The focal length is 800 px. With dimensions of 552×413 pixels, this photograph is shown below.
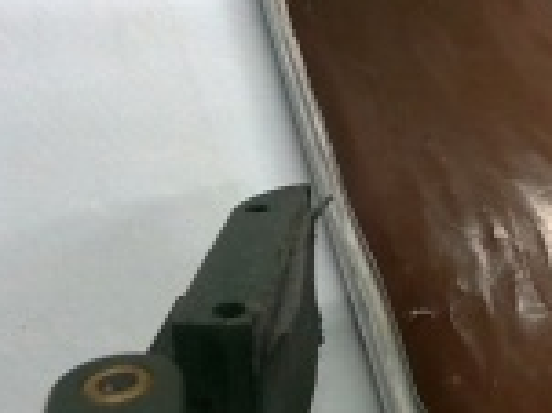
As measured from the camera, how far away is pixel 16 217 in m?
0.125

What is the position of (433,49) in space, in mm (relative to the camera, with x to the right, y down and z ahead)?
(31, -31, 154)

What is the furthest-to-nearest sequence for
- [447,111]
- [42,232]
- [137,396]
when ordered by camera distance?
[447,111] → [42,232] → [137,396]

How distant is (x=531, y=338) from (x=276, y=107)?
61 millimetres

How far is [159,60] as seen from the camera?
14.4cm

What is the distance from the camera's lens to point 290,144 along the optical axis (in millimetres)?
142

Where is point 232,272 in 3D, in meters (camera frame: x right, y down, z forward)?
(-0.004, 0.006, 0.080)

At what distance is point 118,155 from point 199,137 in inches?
0.54

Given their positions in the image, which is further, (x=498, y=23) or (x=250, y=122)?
(x=498, y=23)

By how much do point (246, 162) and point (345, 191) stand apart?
0.061 feet

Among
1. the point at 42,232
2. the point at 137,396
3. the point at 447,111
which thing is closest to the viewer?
the point at 137,396

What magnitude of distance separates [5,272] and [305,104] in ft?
0.181

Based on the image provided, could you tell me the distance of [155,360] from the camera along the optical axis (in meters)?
0.073

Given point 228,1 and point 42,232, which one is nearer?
point 42,232

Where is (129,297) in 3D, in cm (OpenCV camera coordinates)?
(-2.1, 1.3, 12.3)

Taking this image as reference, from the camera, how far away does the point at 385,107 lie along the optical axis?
5.67 inches

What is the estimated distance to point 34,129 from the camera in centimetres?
13.2

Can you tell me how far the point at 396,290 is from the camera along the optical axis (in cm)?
12.6

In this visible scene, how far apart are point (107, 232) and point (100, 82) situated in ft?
0.093

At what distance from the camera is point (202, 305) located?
74 mm

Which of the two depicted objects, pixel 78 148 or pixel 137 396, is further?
pixel 78 148

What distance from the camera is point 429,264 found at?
0.130 m

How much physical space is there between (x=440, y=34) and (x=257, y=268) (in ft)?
0.306
